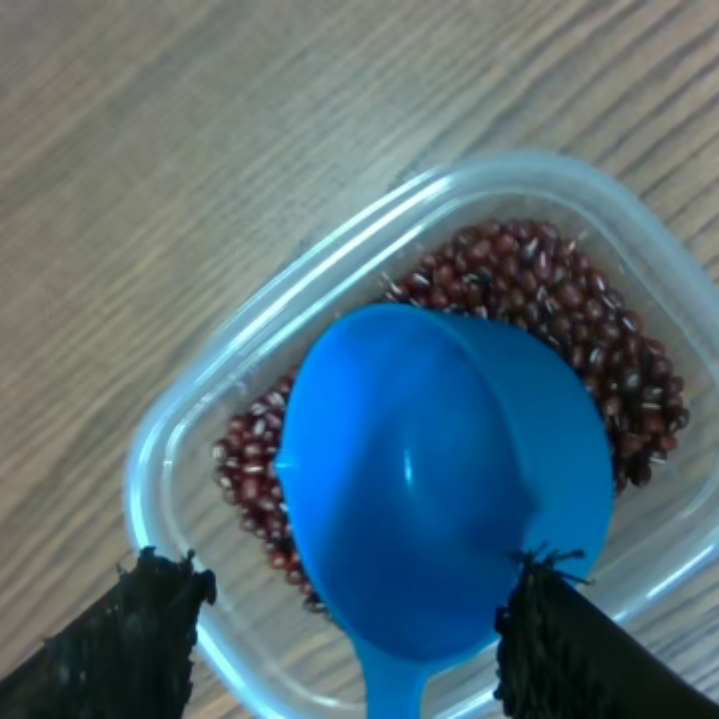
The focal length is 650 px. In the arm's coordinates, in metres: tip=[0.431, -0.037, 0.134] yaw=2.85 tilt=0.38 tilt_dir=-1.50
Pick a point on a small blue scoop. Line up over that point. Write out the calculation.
Small blue scoop: pixel (446, 460)
Going straight down, the gripper lands at: (406, 451)
Error right in the image ≈ 0.012 m
Error up in the image ≈ -0.001 m
Image right, in the arm's axes = (cos(yaw), sin(yaw)) = (cos(2.85), sin(2.85)) = (-0.958, 0.287)
Image up, in the arm's axes = (-sin(yaw), cos(yaw)) = (-0.287, -0.958)
Move = error right × image right + error up × image up = 0.012 × (-0.958, 0.287) + (-0.001) × (-0.287, -0.958) = (-0.011, 0.004) m
Target = tip + move = (0.431, -0.037) + (-0.011, 0.004) = (0.420, -0.033) m
Length of the move = √((-0.011)² + 0.004²) = 0.012 m
Already lined up (within 0.02 m)? 0.012 < 0.02, so yes
